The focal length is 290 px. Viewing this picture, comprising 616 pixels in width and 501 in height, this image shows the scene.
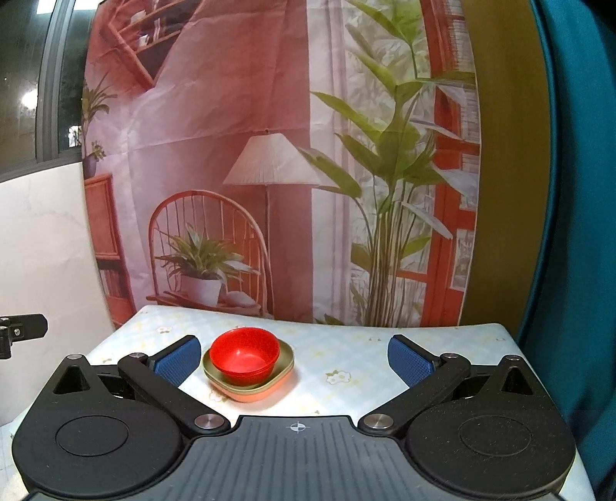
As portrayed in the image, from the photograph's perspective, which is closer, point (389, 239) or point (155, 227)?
point (389, 239)

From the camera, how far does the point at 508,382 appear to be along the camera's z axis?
0.071 metres

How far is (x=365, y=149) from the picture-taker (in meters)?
0.594

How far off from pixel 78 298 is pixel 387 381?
125.9cm

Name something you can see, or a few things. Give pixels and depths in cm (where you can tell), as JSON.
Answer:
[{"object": "red bowl", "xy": [245, 355], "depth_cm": 51.8}, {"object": "table", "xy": [347, 347], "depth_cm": 59.3}, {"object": "teal curtain", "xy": [578, 193]}]

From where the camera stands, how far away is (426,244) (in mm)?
627

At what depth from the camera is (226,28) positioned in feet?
1.794

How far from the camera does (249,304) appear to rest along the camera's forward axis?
0.820 meters

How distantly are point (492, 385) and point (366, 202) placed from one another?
24.13 inches

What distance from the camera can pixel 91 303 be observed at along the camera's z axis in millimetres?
1073

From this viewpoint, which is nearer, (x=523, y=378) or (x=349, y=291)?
(x=523, y=378)

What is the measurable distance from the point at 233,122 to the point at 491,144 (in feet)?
2.065

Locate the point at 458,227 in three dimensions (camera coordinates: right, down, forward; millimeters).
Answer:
(377, -99, 590)

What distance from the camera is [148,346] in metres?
0.594

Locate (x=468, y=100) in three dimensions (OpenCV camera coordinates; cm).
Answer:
(38.8, -38.1, 47.9)

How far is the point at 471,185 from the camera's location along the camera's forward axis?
0.549 metres

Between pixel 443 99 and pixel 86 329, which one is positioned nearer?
pixel 443 99

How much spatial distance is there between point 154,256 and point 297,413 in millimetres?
690
